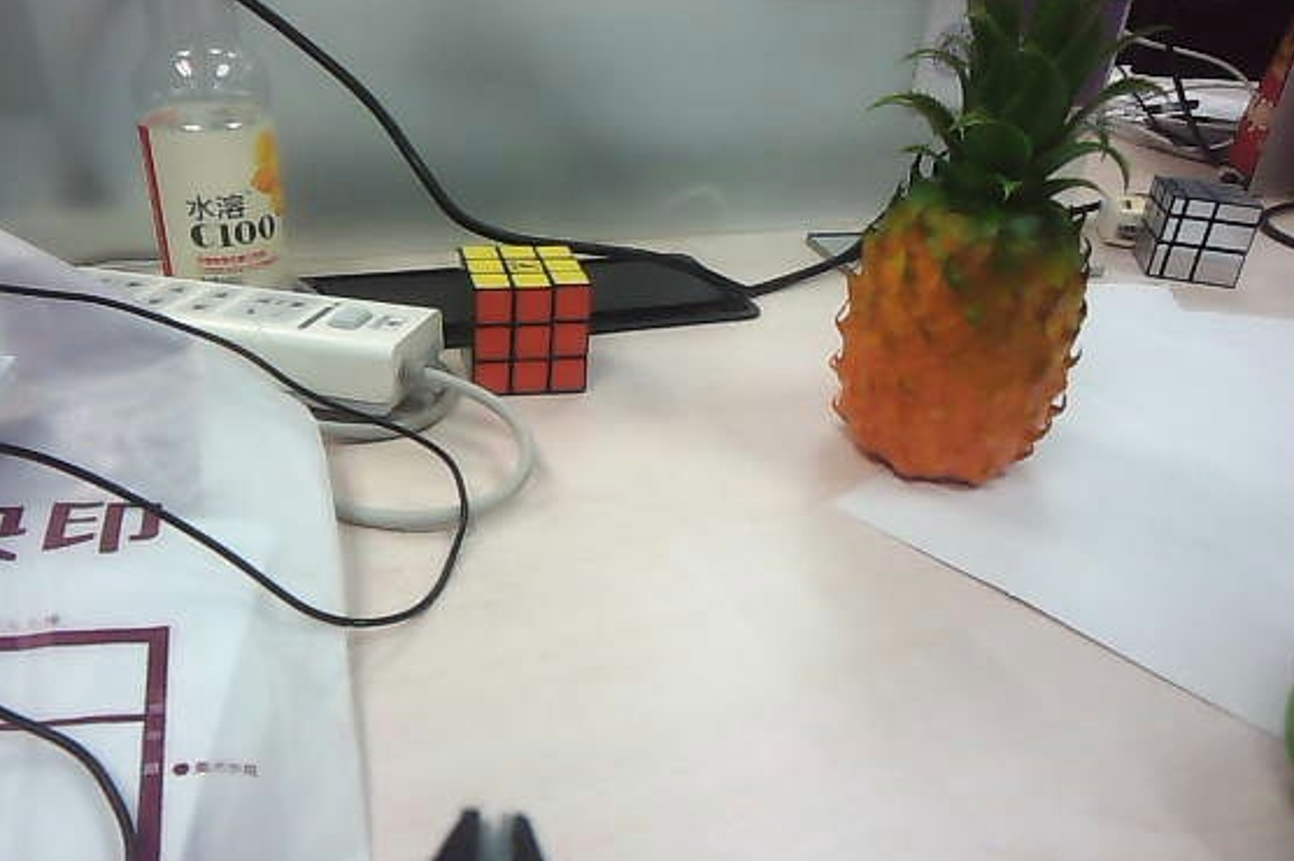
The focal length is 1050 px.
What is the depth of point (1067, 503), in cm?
46.0
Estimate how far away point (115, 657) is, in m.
0.30
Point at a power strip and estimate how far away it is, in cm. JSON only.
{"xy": [273, 326], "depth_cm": 46.8}
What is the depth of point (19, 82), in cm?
57.0
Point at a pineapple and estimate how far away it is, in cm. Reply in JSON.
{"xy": [967, 336], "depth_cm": 42.5}
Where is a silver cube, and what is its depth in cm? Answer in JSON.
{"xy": [1197, 229], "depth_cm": 71.5}
